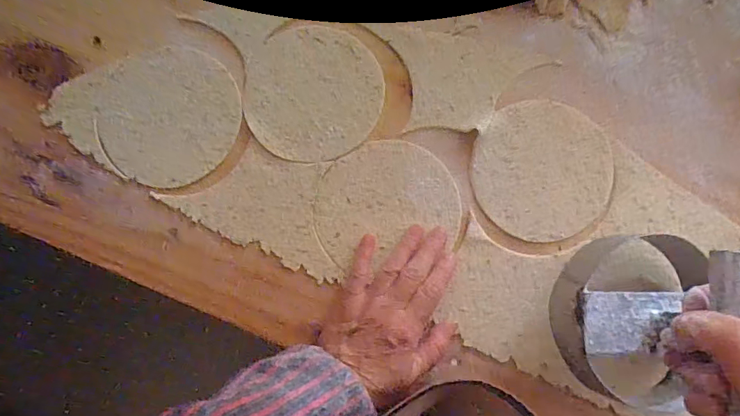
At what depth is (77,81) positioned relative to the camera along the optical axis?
0.458m

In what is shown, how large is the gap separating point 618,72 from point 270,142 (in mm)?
351

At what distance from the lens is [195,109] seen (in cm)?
45.2

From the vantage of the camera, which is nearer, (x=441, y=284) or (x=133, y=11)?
(x=441, y=284)

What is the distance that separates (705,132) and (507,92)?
0.653 ft

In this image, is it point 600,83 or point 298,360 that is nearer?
point 298,360

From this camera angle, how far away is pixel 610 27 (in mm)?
460

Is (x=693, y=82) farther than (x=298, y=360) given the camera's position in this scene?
Yes

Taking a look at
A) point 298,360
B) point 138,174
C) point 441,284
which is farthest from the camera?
point 138,174

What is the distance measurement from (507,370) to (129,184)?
1.307 ft

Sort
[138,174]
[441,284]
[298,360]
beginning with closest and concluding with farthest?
[298,360], [441,284], [138,174]

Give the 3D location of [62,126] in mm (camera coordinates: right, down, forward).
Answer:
(-300, -79, 447)

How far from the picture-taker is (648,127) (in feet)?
1.469

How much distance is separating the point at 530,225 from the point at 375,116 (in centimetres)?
18.1

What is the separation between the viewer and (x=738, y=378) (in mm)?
280

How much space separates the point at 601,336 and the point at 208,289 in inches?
13.20

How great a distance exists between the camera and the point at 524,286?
42.7cm

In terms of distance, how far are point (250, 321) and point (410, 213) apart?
17.7cm

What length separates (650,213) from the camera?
1.425 ft

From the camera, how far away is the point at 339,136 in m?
0.448

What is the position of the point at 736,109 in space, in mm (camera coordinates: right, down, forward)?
(360, -97, 451)

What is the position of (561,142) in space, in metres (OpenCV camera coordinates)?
(0.186, -0.063, 0.445)

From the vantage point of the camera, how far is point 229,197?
441 mm
